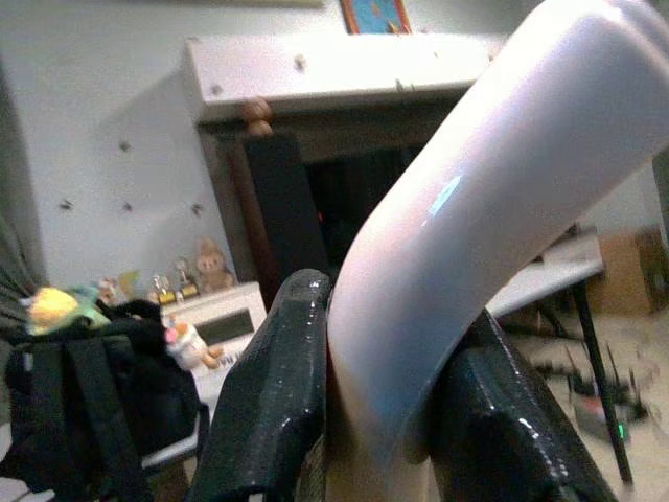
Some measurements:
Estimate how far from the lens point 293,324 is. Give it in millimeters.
Roughly 67 millimeters.
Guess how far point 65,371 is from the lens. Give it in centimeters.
Roughly 59.2 centimeters.
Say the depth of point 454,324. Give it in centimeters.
Roughly 6.2 centimeters.
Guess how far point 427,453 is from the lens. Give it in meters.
Roughly 0.071 meters.
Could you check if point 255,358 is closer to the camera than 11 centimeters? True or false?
True.
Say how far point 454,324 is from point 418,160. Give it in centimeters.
Roughly 2.6 centimeters.
